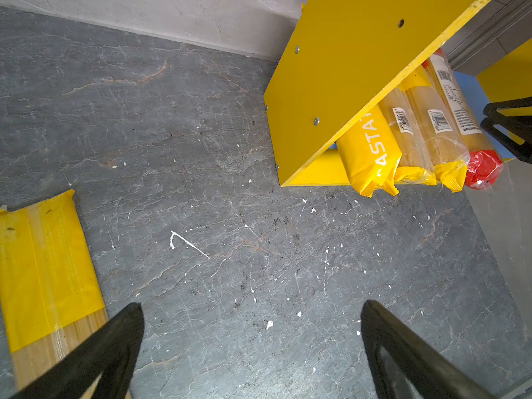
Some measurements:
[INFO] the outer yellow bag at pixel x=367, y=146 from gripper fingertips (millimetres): 241
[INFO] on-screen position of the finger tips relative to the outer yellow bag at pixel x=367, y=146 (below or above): below
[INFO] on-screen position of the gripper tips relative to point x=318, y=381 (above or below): above
